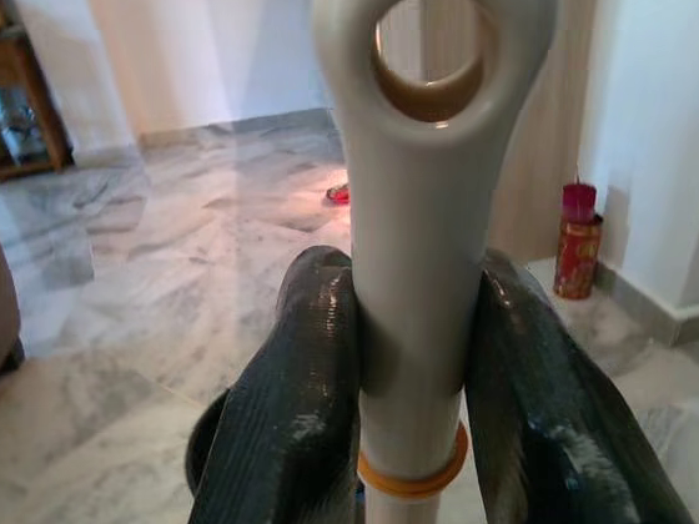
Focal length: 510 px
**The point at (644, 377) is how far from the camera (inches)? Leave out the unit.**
40.3

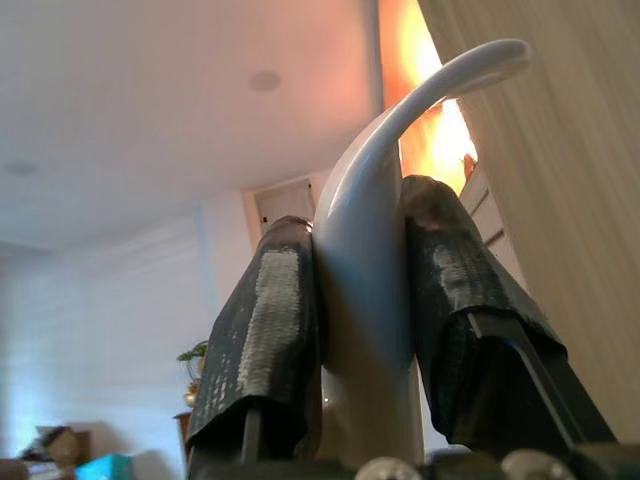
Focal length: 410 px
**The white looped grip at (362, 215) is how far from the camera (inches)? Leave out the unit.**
2.9

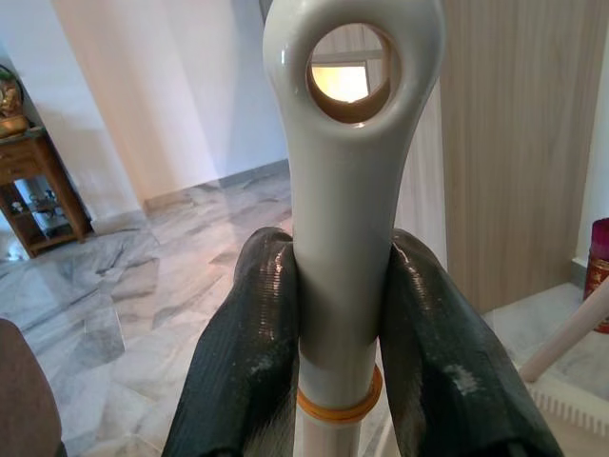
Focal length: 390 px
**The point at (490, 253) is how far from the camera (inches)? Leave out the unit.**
40.7

